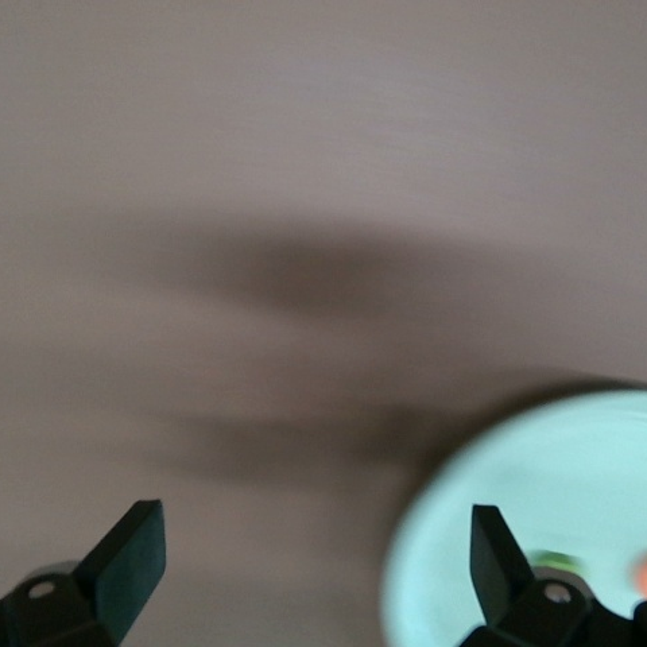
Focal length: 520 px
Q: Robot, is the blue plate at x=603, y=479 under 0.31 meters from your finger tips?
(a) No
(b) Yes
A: (b)
